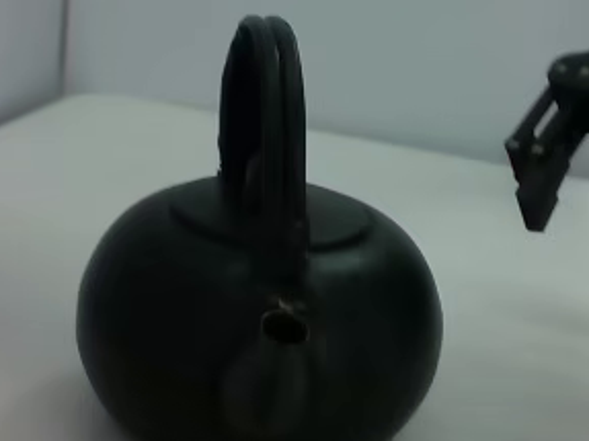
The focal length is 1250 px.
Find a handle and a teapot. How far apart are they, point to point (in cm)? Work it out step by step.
Handle: pixel (263, 101), depth ≈ 41.2 cm
Teapot: pixel (263, 314), depth ≈ 40.7 cm
Offset in the image plane ≈ 7.0 cm
Depth offset = 41.2 − 40.7 = 0.5 cm
Distance = √(offset in the image plane² + depth offset²) = √(7.0² + 0.5²) = 7.0 cm
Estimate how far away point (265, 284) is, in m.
0.411
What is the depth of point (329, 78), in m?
0.886
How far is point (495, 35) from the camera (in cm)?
84.7
